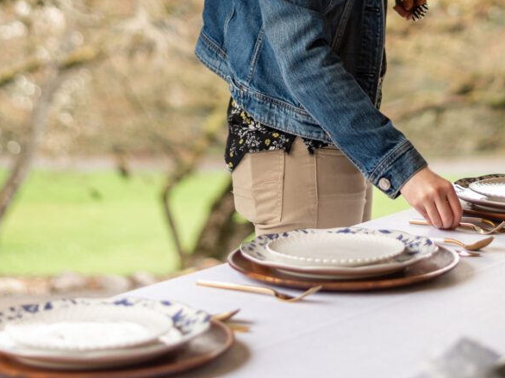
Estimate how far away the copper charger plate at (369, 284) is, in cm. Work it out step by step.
Endpoints: (230, 267), (459, 262)
True size ≈ 32.5 cm
Size in pixels = √((459 - 230)² + (267 - 262)²) = 229 px
Focal length ≈ 2220 px
Distance = focal length · true size / size in pixels = 2220 · 32.5 / 229 = 315.1 cm
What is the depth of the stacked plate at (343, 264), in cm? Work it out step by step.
Endpoints: (238, 253), (437, 247)
True size ≈ 28.7 cm
Size in pixels = √((437 - 238)² + (253 - 247)²) = 199 px
Distance = focal length · true size / size in pixels = 2220 · 28.7 / 199 = 320.2 cm
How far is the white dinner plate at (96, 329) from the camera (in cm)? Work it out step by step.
Endpoints: (0, 331), (175, 331)
True size ≈ 22.9 cm
Size in pixels = 175 - 0 = 175 px
Distance = focal length · true size / size in pixels = 2220 · 22.9 / 175 = 290.5 cm
